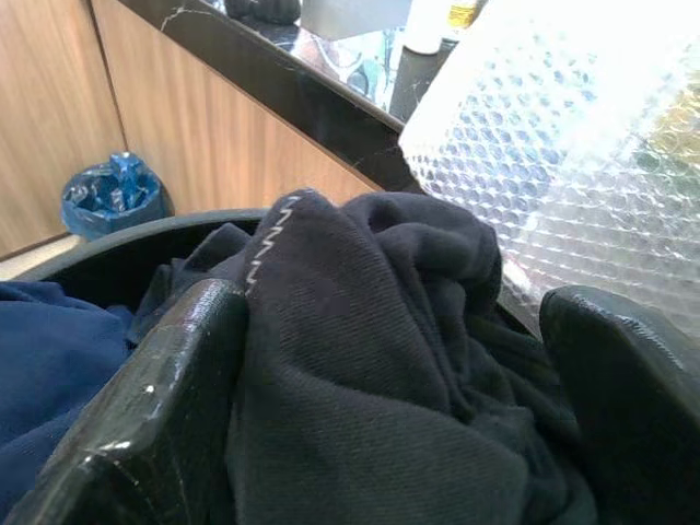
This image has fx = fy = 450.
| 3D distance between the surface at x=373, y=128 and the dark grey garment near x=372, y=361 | 44 centimetres |
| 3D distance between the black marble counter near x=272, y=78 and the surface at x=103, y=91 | 56 centimetres |
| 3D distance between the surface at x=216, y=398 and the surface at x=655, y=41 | 20 centimetres |
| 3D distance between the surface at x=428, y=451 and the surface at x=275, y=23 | 65 centimetres |
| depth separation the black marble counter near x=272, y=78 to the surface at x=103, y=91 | 35 centimetres |
